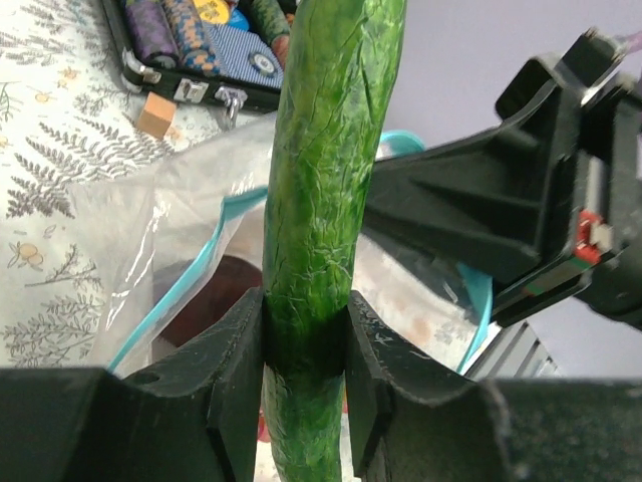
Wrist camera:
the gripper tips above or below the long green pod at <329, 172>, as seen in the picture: below
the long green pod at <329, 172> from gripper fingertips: 5.7 centimeters
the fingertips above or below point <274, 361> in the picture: above
